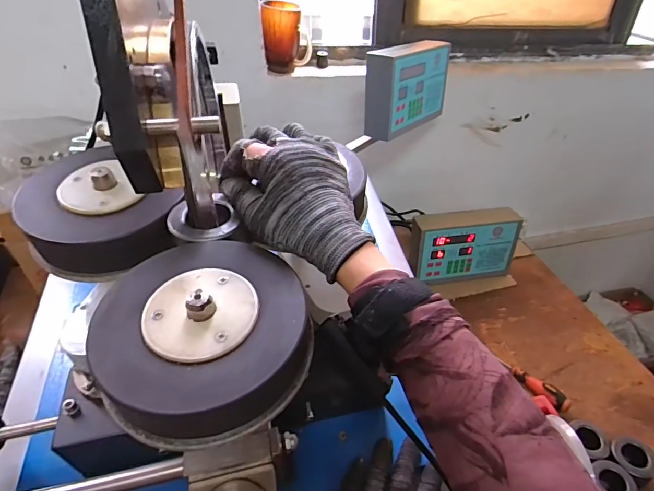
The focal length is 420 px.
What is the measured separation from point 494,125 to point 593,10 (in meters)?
0.351

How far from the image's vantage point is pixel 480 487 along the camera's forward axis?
22.2 cm

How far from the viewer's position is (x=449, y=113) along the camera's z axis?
99.8 cm

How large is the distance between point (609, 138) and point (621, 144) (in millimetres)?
34

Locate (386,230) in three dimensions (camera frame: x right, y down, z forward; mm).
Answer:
(99, -24, 673)

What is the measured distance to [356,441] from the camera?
0.438 meters

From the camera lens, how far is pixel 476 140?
105.2cm

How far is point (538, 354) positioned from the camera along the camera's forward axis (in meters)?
0.745

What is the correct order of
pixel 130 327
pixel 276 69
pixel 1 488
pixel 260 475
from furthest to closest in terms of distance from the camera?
pixel 276 69, pixel 1 488, pixel 260 475, pixel 130 327

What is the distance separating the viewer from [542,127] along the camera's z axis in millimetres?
1006

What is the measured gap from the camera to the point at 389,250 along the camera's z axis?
0.631 meters

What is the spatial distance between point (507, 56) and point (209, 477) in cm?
104.1

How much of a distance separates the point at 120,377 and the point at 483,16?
40.02 inches

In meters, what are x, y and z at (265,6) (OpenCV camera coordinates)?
(-0.110, -0.441, 0.779)

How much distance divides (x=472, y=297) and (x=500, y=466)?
0.699 metres

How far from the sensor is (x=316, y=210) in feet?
1.003

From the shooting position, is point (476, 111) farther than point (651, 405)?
Yes

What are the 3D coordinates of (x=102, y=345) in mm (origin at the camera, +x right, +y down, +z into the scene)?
(-131, 59, 259)

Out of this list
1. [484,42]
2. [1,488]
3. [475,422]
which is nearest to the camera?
[475,422]

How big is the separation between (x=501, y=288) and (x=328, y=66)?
61.6 cm

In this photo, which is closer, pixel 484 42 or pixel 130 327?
pixel 130 327

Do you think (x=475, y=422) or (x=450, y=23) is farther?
(x=450, y=23)

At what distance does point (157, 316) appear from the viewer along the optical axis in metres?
0.275
